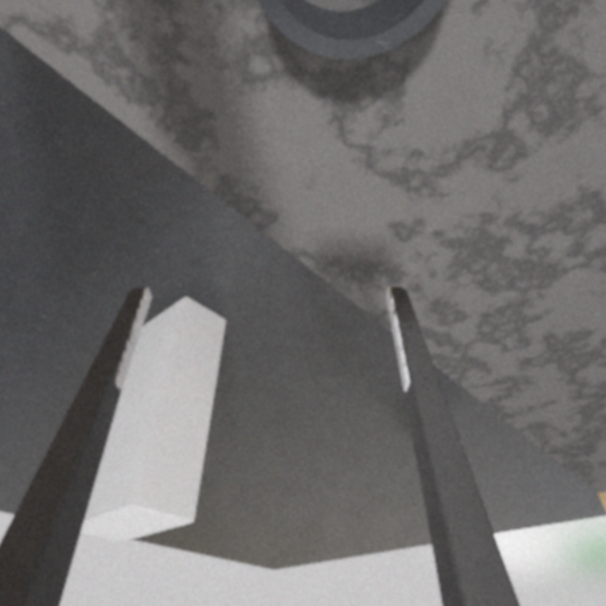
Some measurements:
Check whether the distance from the camera to the point at (131, 69) is below 13 cm. True or false?
=> false
What's the camera depth reading for the point at (409, 67)?
=> 22.8 cm
Give the range difference of the point at (172, 383) relative to the point at (469, 289).
=> 92.5 cm
What depth would a depth sensor at the camera report for the point at (45, 11)?
=> 20.1 cm
What's the distance from my viewpoint to the point at (4, 275)?
=> 140.7 cm
